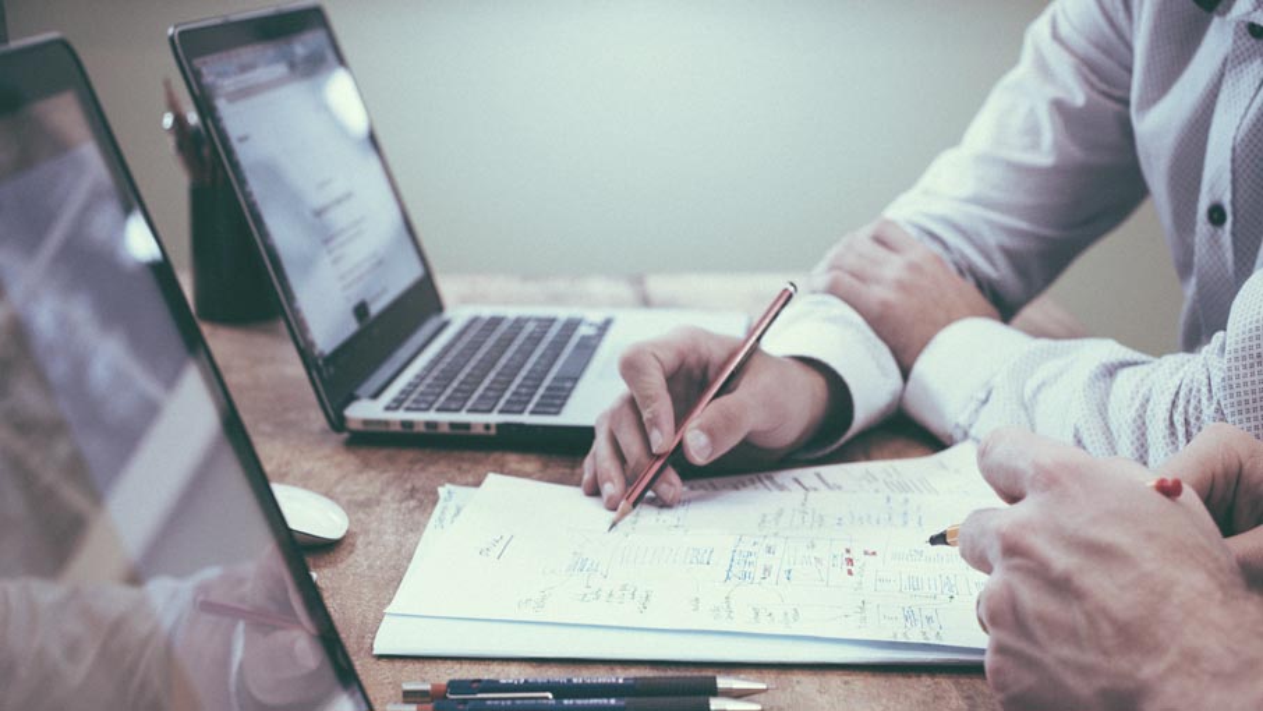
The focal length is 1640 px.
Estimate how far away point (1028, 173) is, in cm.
106.4
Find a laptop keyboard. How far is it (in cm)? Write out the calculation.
Position in the image: (503, 367)
Opposite edges: (386, 406), (604, 336)
Size in pixels = sqrt((604 - 386)**2 + (406 - 336)**2) = 229 px
Real size ~ 13.1 cm
Distance = focal length * real size / size in pixels = 1640 * 13.1 / 229 = 93.8 cm
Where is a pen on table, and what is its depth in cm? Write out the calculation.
Position in the image: (582, 689)
Opposite edges: (403, 692), (766, 686)
Size in pixels = sqrt((766 - 403)**2 + (692 - 686)**2) = 363 px
Real size ~ 13.9 cm
Distance = focal length * real size / size in pixels = 1640 * 13.9 / 363 = 62.8 cm
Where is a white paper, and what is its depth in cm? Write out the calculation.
Position in the image: (701, 569)
Opposite edges: (400, 586), (982, 577)
Size in pixels = sqrt((982 - 400)**2 + (586 - 577)**2) = 582 px
Real size ~ 25.1 cm
Distance = focal length * real size / size in pixels = 1640 * 25.1 / 582 = 70.7 cm
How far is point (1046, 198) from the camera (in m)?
1.067
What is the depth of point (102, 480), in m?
0.530
